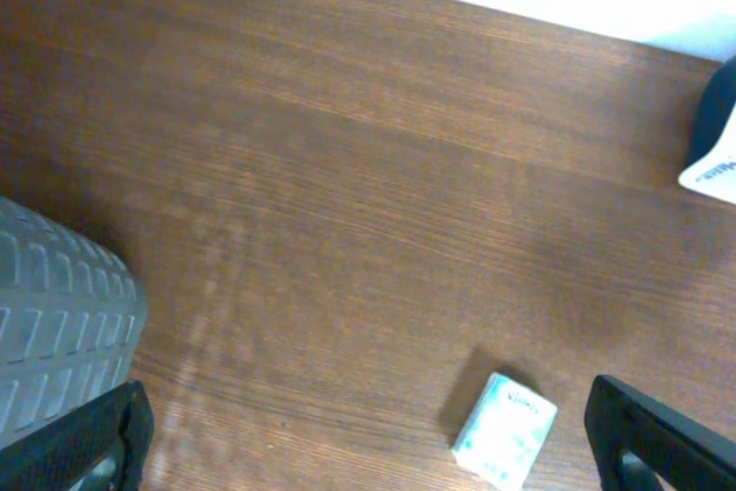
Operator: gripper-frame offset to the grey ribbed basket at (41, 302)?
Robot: 6.6 inches to the left, then 2.0 inches down, then 4.6 inches forward.
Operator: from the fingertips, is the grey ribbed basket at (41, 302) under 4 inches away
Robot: No.
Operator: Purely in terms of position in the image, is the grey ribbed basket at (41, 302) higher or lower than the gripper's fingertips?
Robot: Higher.
